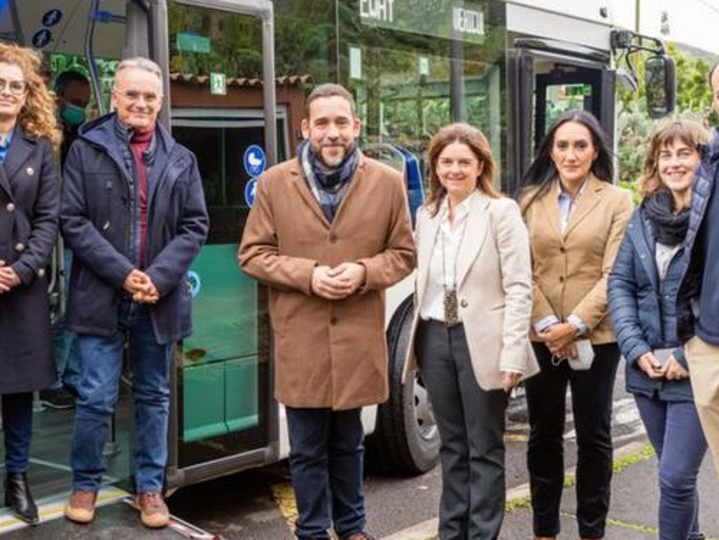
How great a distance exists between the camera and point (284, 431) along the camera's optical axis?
5.56 metres

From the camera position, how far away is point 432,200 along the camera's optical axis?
4730 millimetres

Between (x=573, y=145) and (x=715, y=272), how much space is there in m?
1.00

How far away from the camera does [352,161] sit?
4.63 metres

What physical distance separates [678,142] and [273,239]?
5.50 feet

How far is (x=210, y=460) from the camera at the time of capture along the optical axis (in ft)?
17.1

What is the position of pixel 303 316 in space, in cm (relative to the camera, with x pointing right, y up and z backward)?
(-24, -20, -459)

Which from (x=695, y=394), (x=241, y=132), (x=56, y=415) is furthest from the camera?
(x=56, y=415)

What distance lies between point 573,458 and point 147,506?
3.12 meters

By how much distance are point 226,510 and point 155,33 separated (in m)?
2.53

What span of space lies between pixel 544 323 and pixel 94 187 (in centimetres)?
197

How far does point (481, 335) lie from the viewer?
4496 millimetres

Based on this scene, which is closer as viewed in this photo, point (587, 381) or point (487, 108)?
point (587, 381)

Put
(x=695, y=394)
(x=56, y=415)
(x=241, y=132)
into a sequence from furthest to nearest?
(x=56, y=415) > (x=241, y=132) > (x=695, y=394)

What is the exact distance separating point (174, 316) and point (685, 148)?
7.21 ft

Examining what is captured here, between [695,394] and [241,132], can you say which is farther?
[241,132]

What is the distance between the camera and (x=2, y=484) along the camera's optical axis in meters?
4.98

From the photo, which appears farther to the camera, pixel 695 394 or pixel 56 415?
pixel 56 415

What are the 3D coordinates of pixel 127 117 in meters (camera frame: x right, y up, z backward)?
(-0.96, 0.63, -4.50)

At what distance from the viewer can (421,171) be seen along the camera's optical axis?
20.9 ft

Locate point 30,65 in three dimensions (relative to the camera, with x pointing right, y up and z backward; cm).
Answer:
(-136, 85, -448)

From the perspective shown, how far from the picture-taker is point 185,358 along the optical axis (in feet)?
16.7

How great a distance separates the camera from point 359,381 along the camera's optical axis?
14.9ft
